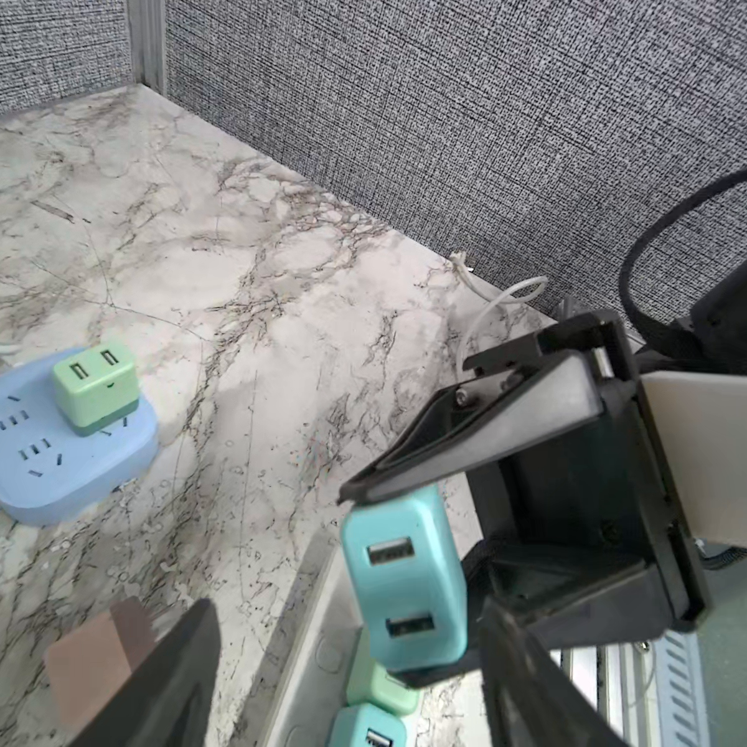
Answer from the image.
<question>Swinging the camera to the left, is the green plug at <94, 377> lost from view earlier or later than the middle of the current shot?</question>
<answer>later</answer>
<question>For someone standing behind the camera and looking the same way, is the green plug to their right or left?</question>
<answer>left</answer>
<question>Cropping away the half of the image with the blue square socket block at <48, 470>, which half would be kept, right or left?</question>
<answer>right</answer>
